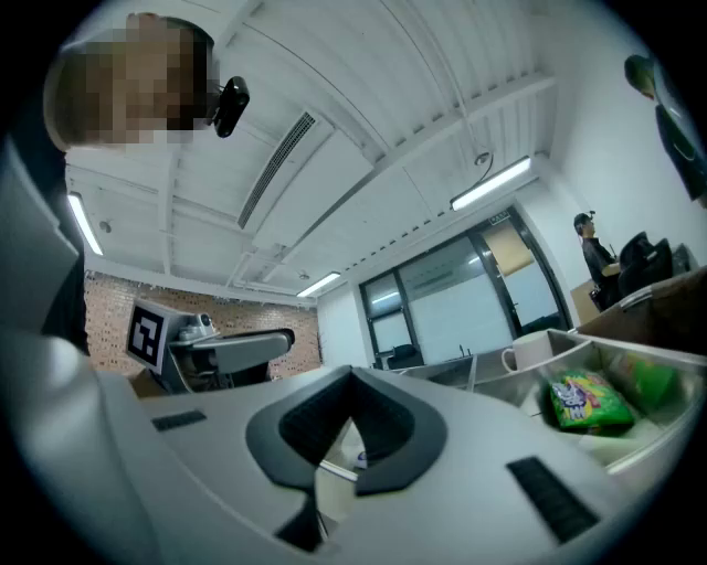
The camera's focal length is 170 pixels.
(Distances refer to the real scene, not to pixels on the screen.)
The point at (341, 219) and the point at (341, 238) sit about 0.5 m from each other.
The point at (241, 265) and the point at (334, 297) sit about 2.2 m from each other.
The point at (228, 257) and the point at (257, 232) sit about 1.2 m from each other.
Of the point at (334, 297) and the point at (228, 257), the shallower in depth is the point at (228, 257).
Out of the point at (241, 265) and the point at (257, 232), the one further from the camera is the point at (241, 265).
